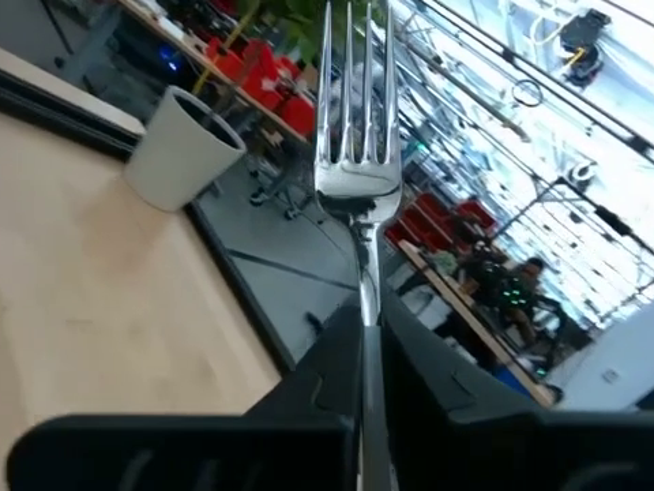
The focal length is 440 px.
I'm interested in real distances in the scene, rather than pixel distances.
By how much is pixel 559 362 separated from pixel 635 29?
335.5 centimetres

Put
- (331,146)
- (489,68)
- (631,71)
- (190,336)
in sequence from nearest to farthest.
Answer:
(331,146), (190,336), (631,71), (489,68)

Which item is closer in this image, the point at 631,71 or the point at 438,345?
the point at 438,345

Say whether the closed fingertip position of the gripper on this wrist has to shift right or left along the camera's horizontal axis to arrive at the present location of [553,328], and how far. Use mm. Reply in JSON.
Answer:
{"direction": "right", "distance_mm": 1539}

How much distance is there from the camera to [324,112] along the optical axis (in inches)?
4.90

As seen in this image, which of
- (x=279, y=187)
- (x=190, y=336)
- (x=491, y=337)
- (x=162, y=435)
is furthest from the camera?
(x=279, y=187)

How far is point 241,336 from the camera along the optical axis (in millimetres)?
531

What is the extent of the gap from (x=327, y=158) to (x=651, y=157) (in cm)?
528.0

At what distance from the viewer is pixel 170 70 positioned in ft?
10.116

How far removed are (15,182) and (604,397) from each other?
310.5cm

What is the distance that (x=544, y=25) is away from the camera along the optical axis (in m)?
4.640

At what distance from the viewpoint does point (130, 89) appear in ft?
9.700

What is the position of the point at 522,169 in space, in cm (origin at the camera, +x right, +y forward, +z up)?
(213.9, 484.4, 82.8)

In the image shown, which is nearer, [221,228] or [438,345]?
[438,345]

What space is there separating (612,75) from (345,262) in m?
3.270

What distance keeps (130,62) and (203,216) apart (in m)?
2.712

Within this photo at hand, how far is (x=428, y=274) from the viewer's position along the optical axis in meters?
2.704

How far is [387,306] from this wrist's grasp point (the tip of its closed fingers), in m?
0.010

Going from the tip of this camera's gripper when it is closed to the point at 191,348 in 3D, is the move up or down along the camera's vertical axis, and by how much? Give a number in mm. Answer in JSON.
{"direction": "down", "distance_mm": 86}

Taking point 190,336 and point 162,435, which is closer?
point 162,435

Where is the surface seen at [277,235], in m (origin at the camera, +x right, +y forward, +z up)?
(-0.405, 3.555, 0.082)

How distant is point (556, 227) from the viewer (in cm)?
462.8

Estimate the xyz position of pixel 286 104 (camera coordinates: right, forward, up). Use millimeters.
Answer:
(-275, 2980, 955)

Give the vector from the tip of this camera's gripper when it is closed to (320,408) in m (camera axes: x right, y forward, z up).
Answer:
(-0.010, -0.051, -0.003)

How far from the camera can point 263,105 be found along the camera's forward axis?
2834 millimetres

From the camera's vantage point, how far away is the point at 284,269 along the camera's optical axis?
10.329ft

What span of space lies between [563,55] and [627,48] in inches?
21.85
